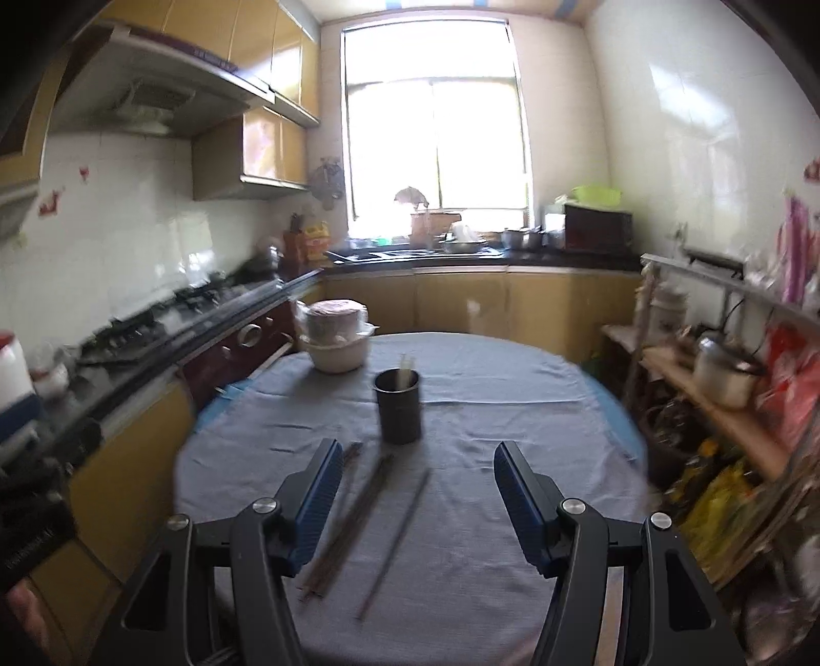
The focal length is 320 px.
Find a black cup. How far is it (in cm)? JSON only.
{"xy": [398, 406], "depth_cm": 47.4}
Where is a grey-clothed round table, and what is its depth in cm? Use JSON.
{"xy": [513, 400], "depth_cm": 59.7}
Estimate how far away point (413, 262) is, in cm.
135.9
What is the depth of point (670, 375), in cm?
66.4
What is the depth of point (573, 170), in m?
1.55
